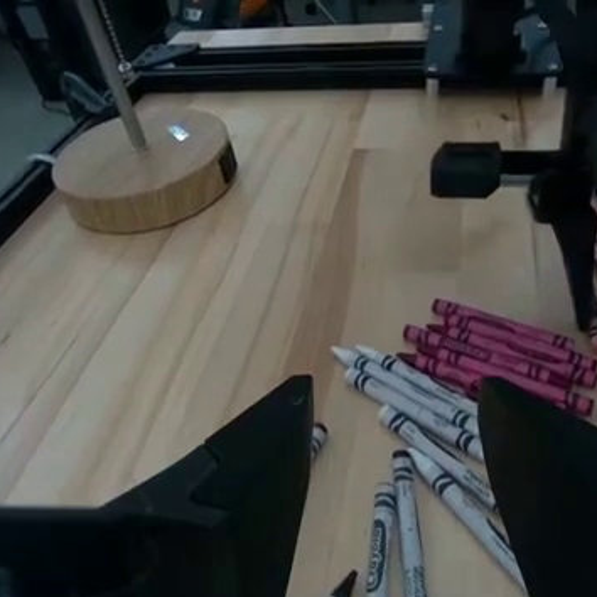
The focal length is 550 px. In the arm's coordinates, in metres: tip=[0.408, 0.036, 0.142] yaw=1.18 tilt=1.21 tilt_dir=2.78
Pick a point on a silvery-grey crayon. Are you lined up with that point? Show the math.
Silvery-grey crayon: pixel (412, 564)
Spot straight below the gripper: below the image
Error right in the image ≈ 0.002 m
Error up in the image ≈ 0.027 m
Image right, in the arm's axes = (cos(yaw), sin(yaw)) = (cos(1.18), sin(1.18)) = (0.381, 0.925)
Image up, in the arm's axes = (-sin(yaw), cos(yaw)) = (-0.925, 0.381)
Move = error right × image right + error up × image up = 0.002 × (0.381, 0.925) + 0.027 × (-0.925, 0.381) = (-0.024, 0.012) m
New position = tip + move = (0.408, 0.036) + (-0.024, 0.012) = (0.384, 0.048) m
Length of the move = √((-0.024)² + 0.012²) = 0.027 m
Lined up (within 0.02 m)? 0.027 ≥ 0.02, so no
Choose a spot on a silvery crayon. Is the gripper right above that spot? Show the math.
Silvery crayon: pixel (393, 420)
Spot straight below the gripper: below the image
Error right in the image ≈ -0.001 m
Error up in the image ≈ 0.095 m
Image right, in the arm's axes = (cos(yaw), sin(yaw)) = (cos(1.18), sin(1.18)) = (0.381, 0.925)
Image up, in the arm's axes = (-sin(yaw), cos(yaw)) = (-0.925, 0.381)
Move = error right × image right + error up × image up = -0.001 × (0.381, 0.925) + 0.095 × (-0.925, 0.381) = (-0.088, 0.035) m
New position = tip + move = (0.408, 0.036) + (-0.088, 0.035) = (0.320, 0.071) m
Length of the move = √((-0.088)² + 0.035²) = 0.095 m
Lined up (within 0.02 m)? 0.095 ≥ 0.02, so no
